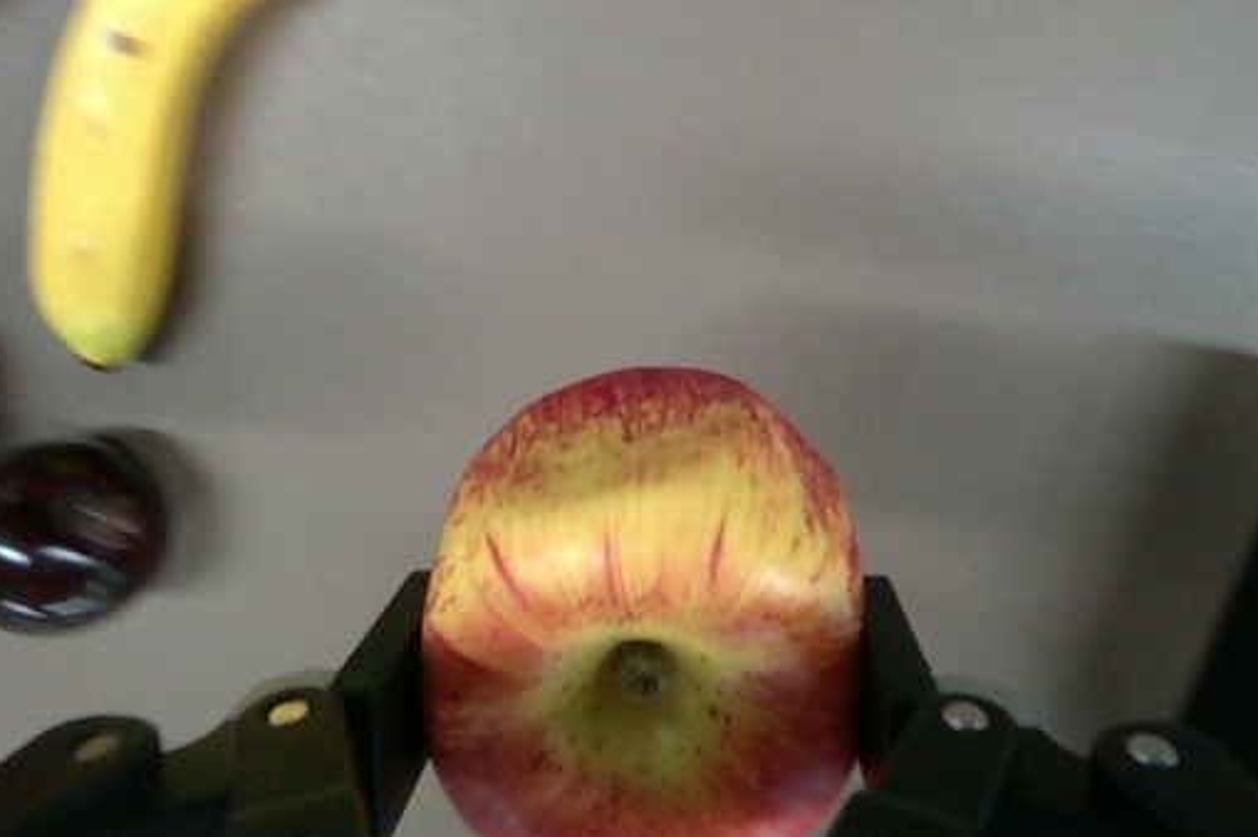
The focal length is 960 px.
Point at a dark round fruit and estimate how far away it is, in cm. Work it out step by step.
Pixel: (65, 531)
Opposite edges: (61, 444), (61, 630)
Size in pixels = 630 - 444 = 186 px
Actual size ~ 5.8 cm
Depth = focal length * actual size / size in pixels = 960 * 5.8 / 186 = 29.9 cm
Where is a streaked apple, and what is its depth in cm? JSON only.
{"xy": [645, 610], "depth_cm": 12.3}
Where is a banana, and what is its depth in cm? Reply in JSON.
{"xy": [159, 80], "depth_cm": 28.5}
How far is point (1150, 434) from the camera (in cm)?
36.0
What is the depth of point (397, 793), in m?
0.130
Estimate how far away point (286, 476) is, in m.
0.341
